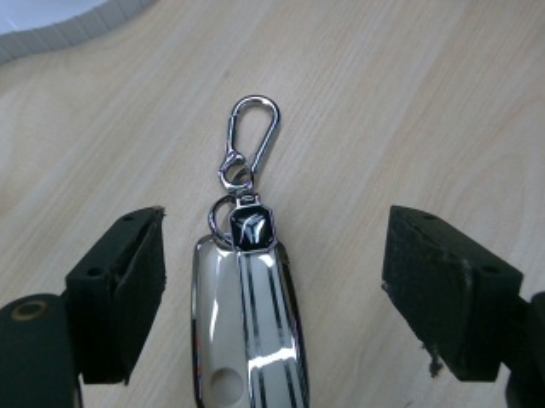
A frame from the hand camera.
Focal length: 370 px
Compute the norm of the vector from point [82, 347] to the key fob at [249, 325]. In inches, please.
2.4
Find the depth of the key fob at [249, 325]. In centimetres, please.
11.9
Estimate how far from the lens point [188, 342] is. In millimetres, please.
141
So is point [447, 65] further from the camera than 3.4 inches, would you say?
yes
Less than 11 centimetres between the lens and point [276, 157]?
no
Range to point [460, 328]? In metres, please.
0.072
